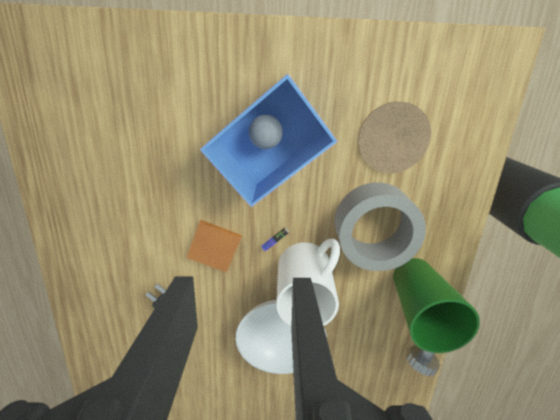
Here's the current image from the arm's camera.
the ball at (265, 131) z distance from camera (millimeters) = 378
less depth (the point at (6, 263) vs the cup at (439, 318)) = cup at (439, 318)
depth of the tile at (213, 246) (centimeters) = 47
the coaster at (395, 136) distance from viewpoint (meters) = 0.42
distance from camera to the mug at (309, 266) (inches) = 17
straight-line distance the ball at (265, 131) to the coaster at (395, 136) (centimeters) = 16
